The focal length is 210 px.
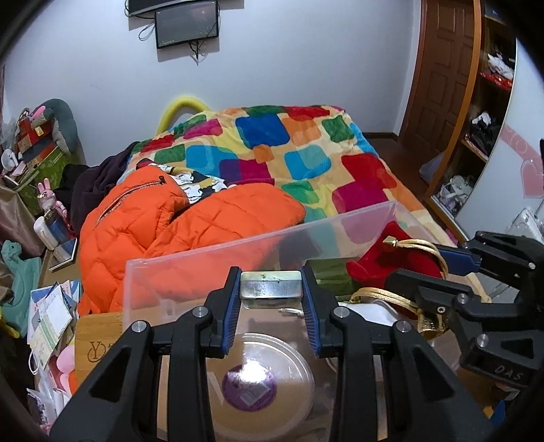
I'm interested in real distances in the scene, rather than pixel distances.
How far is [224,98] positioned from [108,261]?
143.1 cm

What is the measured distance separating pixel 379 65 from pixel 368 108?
496mm

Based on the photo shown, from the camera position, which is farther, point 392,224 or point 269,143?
point 269,143

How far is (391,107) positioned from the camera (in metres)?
1.756

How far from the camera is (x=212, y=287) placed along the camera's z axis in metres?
0.174

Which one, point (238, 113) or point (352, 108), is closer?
point (238, 113)

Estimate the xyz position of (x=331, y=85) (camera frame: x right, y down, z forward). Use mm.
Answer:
(500, -1132, 1444)

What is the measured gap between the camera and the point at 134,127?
3.838 feet

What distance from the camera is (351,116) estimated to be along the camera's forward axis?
174.2 cm

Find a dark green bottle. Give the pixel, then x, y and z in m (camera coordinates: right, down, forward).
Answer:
[330,270], at (0.050, 0.044, 0.172)

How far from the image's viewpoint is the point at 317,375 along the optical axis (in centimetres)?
13.6

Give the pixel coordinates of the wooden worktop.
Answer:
(99, 333)

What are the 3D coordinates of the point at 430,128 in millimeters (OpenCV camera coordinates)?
(1557, -898, 1466)

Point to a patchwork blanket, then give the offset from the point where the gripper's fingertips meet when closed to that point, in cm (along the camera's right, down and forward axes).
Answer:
[289, 153], offset (5.3, -23.8, 49.0)

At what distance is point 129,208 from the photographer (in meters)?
0.253

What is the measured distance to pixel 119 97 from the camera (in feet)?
3.144

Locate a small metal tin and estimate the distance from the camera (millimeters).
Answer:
(271, 289), 105 millimeters

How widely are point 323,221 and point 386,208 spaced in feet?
0.261

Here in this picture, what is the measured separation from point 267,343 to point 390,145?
2.405 meters

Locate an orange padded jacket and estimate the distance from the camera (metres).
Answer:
(177,231), 0.255 metres

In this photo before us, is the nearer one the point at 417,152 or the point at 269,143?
the point at 269,143

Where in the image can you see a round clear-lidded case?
(258, 377)

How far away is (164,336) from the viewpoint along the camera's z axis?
65 mm
